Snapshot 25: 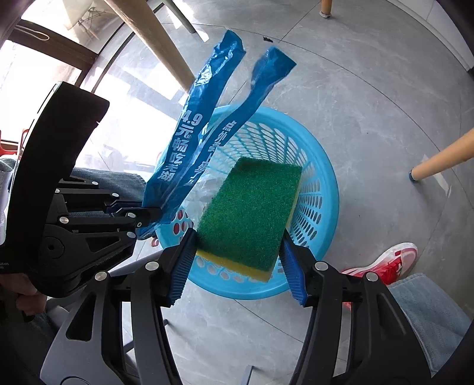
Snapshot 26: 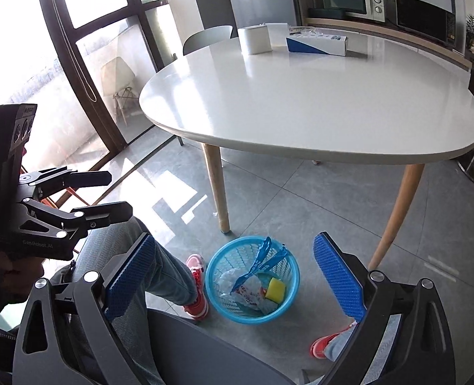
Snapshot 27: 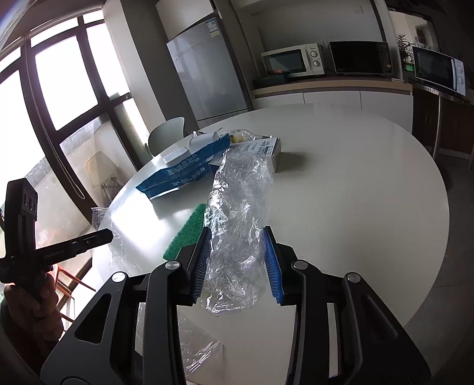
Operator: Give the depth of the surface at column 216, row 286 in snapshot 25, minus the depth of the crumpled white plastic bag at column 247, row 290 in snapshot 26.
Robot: -374 millimetres
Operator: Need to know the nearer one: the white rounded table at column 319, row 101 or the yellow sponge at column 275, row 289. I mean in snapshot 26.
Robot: the white rounded table
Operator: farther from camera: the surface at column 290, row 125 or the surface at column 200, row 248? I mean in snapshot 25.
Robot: the surface at column 290, row 125
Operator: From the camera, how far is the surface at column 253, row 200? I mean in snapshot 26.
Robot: approx. 1037 millimetres
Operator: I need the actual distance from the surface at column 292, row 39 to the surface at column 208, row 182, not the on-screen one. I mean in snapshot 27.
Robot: approx. 1582 millimetres
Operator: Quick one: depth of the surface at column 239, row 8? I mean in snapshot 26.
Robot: approx. 1058 millimetres
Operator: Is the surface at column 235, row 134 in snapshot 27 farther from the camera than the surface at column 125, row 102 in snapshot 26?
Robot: no
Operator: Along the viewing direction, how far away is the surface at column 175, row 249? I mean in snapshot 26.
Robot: approx. 944 millimetres
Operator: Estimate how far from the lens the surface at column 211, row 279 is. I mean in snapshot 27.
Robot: approx. 109 millimetres
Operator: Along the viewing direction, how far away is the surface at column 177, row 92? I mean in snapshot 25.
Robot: approx. 577 millimetres
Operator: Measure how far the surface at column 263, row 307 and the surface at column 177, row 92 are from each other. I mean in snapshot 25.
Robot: approx. 772 millimetres
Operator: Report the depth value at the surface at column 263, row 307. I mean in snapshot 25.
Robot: approx. 453 millimetres
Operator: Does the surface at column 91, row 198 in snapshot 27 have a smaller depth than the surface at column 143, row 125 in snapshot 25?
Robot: no
